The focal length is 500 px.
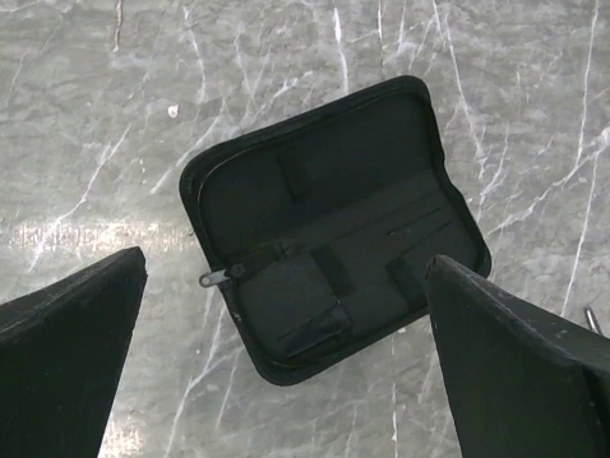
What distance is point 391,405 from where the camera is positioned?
1.344 feet

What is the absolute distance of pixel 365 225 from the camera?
0.416 meters

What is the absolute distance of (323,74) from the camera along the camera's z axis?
1.400ft

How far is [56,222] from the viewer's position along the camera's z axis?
37.1cm

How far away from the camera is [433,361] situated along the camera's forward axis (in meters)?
0.421

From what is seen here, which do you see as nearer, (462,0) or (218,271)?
(218,271)

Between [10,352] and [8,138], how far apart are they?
346 mm

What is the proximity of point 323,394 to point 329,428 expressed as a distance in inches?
1.02

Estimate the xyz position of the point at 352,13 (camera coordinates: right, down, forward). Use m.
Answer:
(0.043, -0.194, 0.438)

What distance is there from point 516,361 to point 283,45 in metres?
0.383

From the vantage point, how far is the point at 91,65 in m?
0.387

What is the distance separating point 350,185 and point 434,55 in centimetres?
15.5

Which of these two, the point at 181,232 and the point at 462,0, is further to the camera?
the point at 462,0

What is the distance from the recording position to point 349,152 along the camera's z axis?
39.3 cm

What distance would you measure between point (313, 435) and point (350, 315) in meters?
0.097

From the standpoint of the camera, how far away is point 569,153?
0.470 metres

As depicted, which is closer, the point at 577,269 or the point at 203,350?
the point at 203,350

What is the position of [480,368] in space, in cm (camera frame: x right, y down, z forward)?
(3.7, 2.9, 10.7)

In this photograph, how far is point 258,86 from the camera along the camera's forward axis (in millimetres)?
414

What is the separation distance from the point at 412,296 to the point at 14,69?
35.7 cm

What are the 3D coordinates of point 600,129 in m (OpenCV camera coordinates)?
(0.289, -0.097, 0.481)
